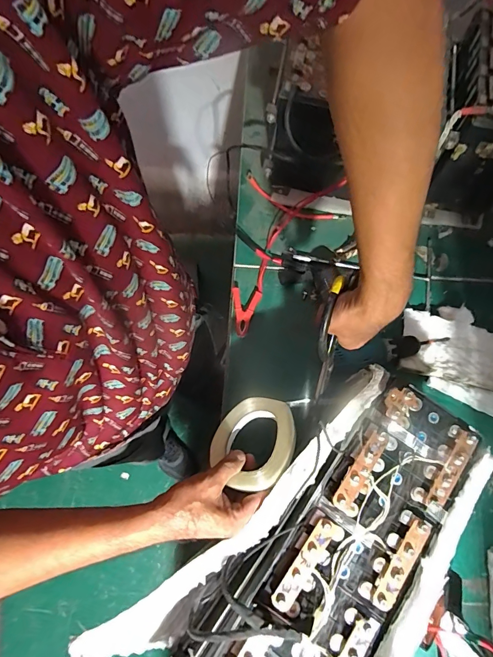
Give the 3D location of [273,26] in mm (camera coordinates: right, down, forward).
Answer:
(17, -164, 217)

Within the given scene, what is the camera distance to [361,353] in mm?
657

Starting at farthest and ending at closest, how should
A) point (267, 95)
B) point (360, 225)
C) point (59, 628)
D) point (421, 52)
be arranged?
point (59, 628) > point (267, 95) > point (360, 225) > point (421, 52)

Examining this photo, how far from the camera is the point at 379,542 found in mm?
400

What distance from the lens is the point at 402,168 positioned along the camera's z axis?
0.260 m

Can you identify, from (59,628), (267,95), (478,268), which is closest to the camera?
(478,268)

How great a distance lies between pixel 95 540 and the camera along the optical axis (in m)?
0.367

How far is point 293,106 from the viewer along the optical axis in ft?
2.025

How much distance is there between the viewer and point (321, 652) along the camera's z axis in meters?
0.362

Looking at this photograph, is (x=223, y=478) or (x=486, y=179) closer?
(x=223, y=478)

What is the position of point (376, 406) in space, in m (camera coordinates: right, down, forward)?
(0.171, 0.104, 0.458)

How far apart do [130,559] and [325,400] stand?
3.911 feet

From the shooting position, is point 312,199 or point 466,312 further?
point 312,199

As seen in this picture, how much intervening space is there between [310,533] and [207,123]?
4.210 ft

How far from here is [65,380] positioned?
259mm

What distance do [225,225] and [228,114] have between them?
1.406 feet

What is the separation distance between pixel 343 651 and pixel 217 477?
0.748 ft

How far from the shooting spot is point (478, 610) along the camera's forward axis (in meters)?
0.543

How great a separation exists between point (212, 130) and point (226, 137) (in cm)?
5.8

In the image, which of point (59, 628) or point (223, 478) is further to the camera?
point (59, 628)

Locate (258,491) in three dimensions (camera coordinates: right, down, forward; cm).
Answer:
(1.7, 20.1, 43.0)

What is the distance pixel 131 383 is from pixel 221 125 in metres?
1.163

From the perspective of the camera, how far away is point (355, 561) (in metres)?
0.397
